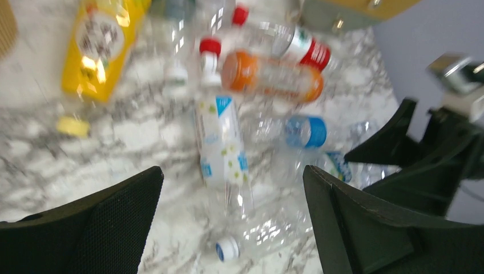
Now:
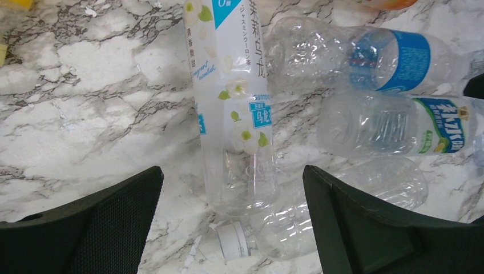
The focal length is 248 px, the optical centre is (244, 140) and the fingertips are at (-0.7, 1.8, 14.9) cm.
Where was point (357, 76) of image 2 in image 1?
[290, 140]
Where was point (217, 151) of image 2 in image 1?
[220, 185]
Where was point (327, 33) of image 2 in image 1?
[271, 116]
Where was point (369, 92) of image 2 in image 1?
[298, 149]
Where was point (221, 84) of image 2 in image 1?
[222, 146]
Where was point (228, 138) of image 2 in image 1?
[227, 177]
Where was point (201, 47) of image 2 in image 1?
[209, 126]
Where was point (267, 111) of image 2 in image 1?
[245, 161]
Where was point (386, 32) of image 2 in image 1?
[302, 116]
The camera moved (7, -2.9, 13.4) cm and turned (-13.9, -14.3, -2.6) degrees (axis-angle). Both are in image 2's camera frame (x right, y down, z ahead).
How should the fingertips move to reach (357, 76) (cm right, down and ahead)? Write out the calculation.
Same point in image 1: (290, 140)
Lens distortion: small
Corrected for the turn = (290, 140) rotated by (13.9, 14.3, 2.6) degrees = (363, 80)
Shift in x = 363 - 357 = 6 px, too small to triangulate
Depth ~ 23.7 cm
Right of the camera = (x - centre x) * depth / focal length = (357 - 244) * 23.7 / 248 = 10.8 cm
Down from the camera = (y - centre y) * depth / focal length = (76 - 140) * 23.7 / 248 = -6.1 cm
Offset = (right, down, depth) - fingertips = (10.8, -6.1, 23.7) - (-0.7, 1.8, 14.9) = (11.5, -7.9, 8.8) cm
Would closing now pinch that exact spot? no
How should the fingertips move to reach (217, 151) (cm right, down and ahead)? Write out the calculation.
Same point in image 1: (220, 185)
Lens distortion: small
Corrected for the turn = (220, 185) rotated by (13.9, 14.3, 2.6) degrees = (282, 124)
Shift in x = 282 - 217 = 65 px
Pixels from centre = 282 - 244 = 38 px
Depth = (focal length * move right - pixels from centre * move ahead) / shift = (248 * 7 - 38 * 13.4) / 65 = (1736 - 509.2) / 65 = 1226.8 / 65 = 18.9 cm
Right of the camera = (x - centre x) * depth / focal length = (217 - 244) * 18.9 / 248 = -2.1 cm
Down from the camera = (y - centre y) * depth / focal length = (151 - 140) * 18.9 / 248 = 0.8 cm
Offset = (right, down, depth) - fingertips = (-2.1, 0.8, 18.9) - (-0.7, 1.8, 14.9) = (-1.4, -1.0, 4.0) cm
Would closing now pinch that exact spot? no
